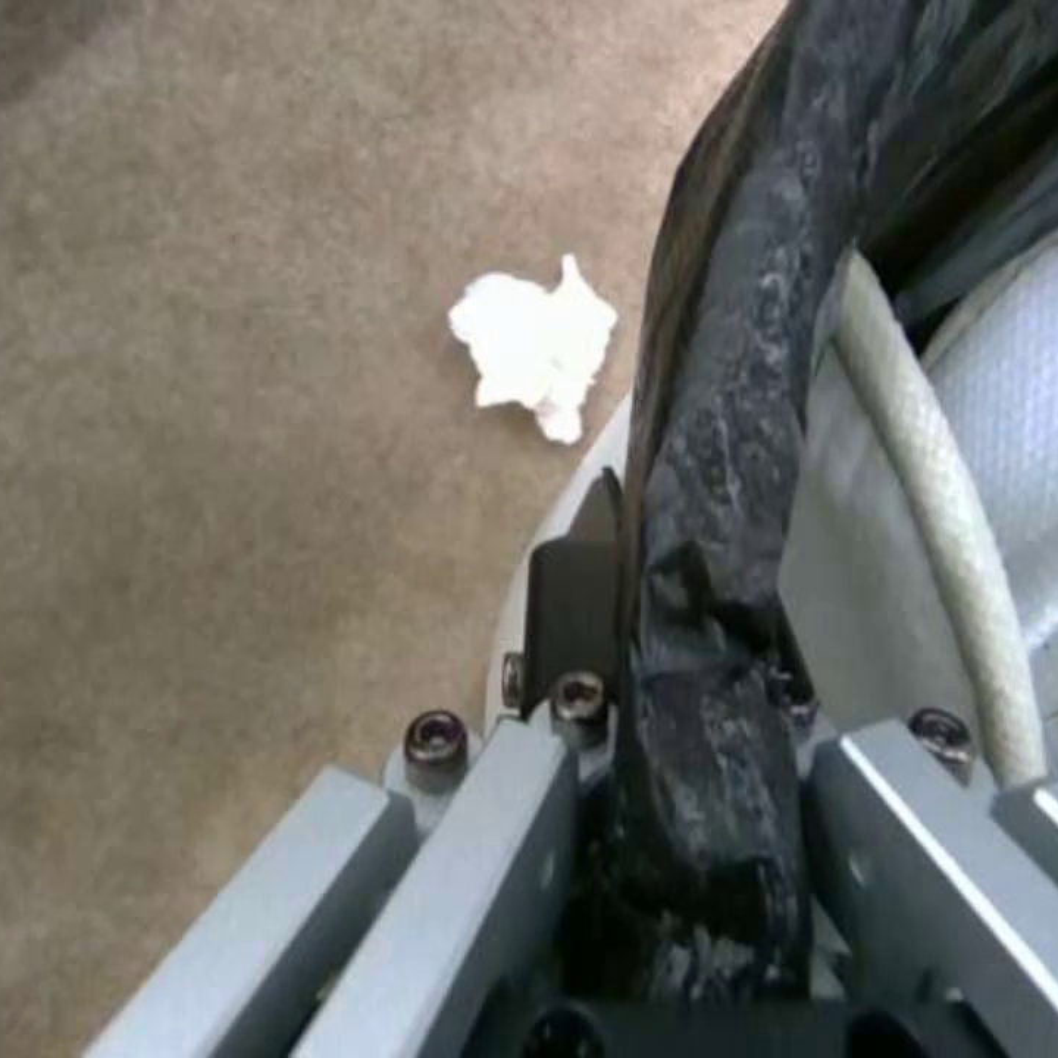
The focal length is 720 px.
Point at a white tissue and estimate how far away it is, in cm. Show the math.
Position in the image: (538, 340)
Endpoints: (449, 312), (602, 360)
Size in pixels = sqrt((602 - 449)^2 + (360 - 312)^2) = 160 px
Actual size ≈ 9.7 cm
Distance from the camera = focal length * actual size / size in pixels = 720 * 9.7 / 160 = 43.6 cm
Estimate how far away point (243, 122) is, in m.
0.46
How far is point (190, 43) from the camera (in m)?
0.47
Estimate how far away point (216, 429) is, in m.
0.40
